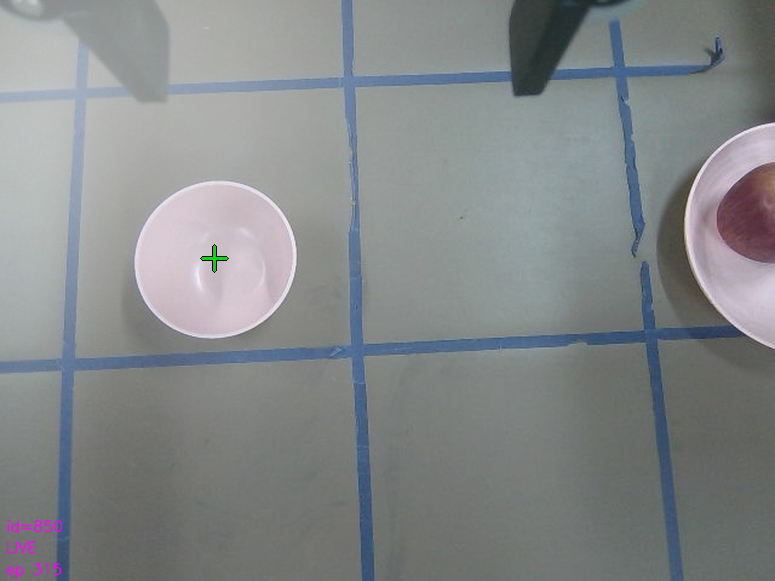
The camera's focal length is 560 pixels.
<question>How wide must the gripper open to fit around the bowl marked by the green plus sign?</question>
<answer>12.1cm</answer>
